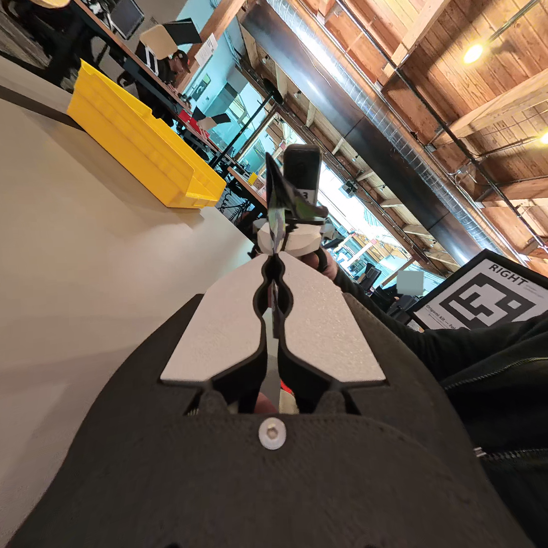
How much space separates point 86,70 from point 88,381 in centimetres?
58.7

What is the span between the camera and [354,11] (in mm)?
3106

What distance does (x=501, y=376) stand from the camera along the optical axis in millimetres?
247

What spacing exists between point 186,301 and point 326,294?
0.833 ft

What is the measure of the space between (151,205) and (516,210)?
446.2 cm

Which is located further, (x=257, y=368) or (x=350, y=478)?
(x=257, y=368)

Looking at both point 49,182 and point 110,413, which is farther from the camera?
point 49,182

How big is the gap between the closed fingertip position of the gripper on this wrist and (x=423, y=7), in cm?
412.6

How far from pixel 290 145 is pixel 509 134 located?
421.6 cm

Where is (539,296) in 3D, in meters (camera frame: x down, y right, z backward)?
(0.059, 0.692, -0.600)

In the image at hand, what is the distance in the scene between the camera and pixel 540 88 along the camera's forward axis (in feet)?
6.783

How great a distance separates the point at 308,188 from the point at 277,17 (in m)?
5.017

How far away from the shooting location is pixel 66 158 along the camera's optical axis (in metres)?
0.346

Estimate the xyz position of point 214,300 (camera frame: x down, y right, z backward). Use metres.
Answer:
(0.010, -0.024, -0.091)

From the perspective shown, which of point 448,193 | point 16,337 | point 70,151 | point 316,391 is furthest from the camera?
point 448,193

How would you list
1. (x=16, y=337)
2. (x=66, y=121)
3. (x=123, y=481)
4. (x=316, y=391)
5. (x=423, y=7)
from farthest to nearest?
(x=423, y=7) > (x=66, y=121) > (x=16, y=337) > (x=316, y=391) > (x=123, y=481)

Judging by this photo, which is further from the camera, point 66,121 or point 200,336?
point 66,121

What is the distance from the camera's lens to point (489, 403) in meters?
0.248

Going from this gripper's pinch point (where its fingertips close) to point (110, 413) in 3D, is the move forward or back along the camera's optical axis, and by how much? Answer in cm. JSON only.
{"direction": "back", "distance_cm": 8.7}

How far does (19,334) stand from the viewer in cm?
15.1

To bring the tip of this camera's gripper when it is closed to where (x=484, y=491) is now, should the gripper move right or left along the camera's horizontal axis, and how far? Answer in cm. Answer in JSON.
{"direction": "right", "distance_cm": 4.0}

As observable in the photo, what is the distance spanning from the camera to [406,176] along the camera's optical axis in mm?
3865

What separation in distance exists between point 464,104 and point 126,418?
4.514 meters

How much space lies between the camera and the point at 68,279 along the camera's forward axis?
204mm

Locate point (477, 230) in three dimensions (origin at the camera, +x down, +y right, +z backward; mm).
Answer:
(-707, 3331, -3760)

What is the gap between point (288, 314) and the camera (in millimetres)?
86

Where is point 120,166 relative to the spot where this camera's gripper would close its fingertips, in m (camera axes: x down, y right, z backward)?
(-0.206, -0.310, -0.321)
